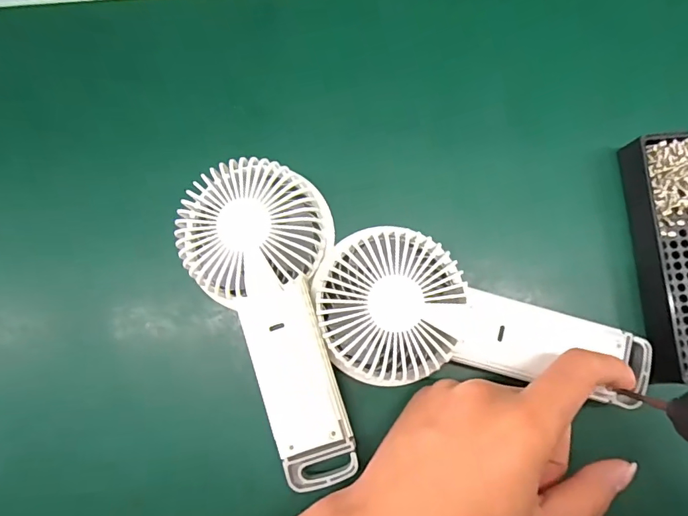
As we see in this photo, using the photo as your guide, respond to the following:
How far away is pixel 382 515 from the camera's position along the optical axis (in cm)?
19.5

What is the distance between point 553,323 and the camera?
242 millimetres

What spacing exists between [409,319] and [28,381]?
19.55 inches

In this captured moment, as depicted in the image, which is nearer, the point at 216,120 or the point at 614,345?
the point at 614,345

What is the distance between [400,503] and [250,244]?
0.465 feet

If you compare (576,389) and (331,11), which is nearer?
(576,389)

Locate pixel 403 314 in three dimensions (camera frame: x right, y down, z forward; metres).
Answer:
(0.030, 0.028, 0.231)

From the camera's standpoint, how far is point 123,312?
0.29m

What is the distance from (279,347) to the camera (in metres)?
0.24

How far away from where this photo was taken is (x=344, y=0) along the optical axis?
30.7cm

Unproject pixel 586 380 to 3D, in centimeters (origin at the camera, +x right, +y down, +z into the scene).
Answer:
(10.4, 5.2, 19.6)

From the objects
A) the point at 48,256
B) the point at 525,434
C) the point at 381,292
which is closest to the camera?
the point at 525,434

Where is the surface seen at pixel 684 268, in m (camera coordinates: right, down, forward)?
(0.189, 0.006, 0.255)

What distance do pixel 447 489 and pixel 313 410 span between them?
78mm

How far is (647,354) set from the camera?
0.25 m

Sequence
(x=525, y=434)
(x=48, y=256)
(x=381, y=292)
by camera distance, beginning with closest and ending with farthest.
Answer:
1. (x=525, y=434)
2. (x=381, y=292)
3. (x=48, y=256)

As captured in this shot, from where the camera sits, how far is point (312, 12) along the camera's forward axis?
304 millimetres

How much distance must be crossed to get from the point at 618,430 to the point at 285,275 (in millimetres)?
209

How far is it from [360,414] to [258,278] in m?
0.10

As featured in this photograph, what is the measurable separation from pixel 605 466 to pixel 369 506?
4.56 inches

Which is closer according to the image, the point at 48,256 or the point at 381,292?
the point at 381,292

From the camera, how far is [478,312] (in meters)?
0.24

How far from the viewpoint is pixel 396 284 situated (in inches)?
9.15
